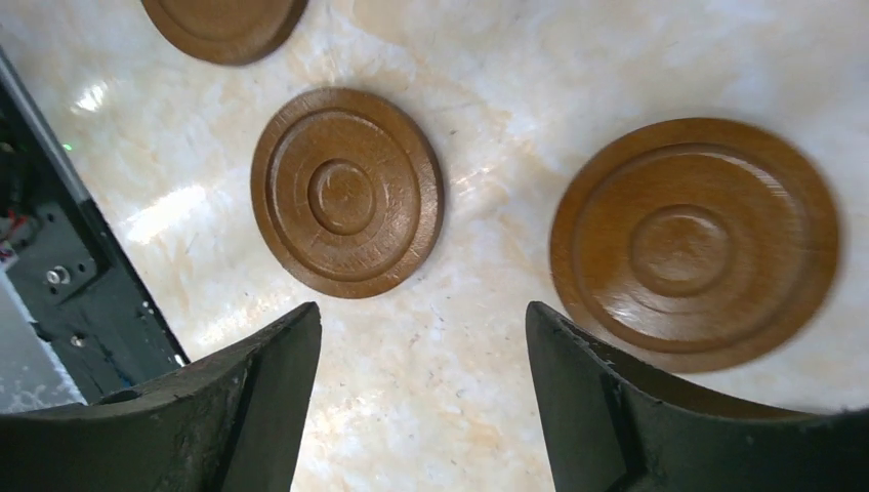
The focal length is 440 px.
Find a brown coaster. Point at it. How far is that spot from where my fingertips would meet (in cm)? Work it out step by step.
Where the fingertips would meet: at (422, 310), depth ≈ 14.9 cm
Brown coaster: at (695, 245), depth ≈ 18.6 cm
Ahead = object depth - fingertip depth = 18.6 - 14.9 = 3.7 cm
Right of the fingertips ≈ 11.4 cm
Down from the fingertips ≈ -2.2 cm
Total distance = √(ahead² + right² + down²) = √(3.7² + 11.4² + (-2.2)²) = 12.2 cm
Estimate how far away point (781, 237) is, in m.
0.172
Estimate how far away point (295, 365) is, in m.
0.118
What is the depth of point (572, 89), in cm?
19.2
